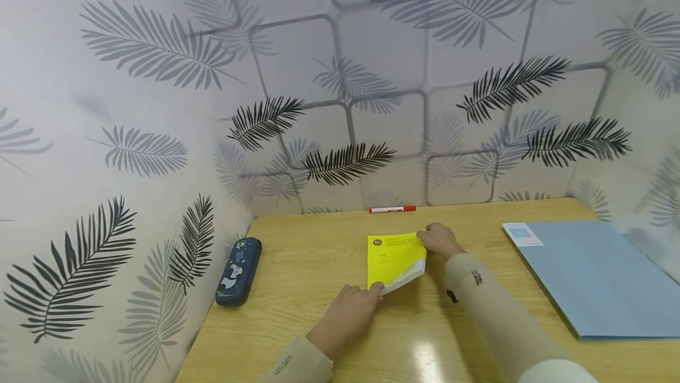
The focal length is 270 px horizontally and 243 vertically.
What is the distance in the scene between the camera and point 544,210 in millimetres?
764

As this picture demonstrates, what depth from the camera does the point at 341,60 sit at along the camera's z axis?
0.624 metres

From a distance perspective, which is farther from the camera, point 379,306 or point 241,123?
point 241,123

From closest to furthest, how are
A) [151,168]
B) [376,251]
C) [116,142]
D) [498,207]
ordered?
[116,142], [151,168], [376,251], [498,207]

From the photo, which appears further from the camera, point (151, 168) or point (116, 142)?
point (151, 168)

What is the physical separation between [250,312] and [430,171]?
24.58 inches

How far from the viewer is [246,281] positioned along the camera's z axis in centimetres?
68.3

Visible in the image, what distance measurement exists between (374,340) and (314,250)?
300 mm

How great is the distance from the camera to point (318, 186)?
2.807 feet

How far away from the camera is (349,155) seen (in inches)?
30.69

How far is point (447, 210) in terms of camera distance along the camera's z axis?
0.828 metres

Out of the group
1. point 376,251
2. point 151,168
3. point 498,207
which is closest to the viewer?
point 151,168

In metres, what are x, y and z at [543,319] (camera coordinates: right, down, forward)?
(0.388, 0.266, 0.520)

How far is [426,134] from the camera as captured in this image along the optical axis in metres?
0.728

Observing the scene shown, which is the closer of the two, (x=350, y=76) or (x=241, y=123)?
(x=350, y=76)

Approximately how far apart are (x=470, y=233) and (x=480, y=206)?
0.133 metres

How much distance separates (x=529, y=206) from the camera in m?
0.785

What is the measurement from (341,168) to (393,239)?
0.267 meters

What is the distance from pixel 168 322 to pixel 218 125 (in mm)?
512

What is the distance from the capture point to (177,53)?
595 mm

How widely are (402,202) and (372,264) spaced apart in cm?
26.4

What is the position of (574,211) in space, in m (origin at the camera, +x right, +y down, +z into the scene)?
(0.641, 0.057, 0.747)

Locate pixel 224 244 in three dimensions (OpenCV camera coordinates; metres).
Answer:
(-0.322, 0.162, 0.775)
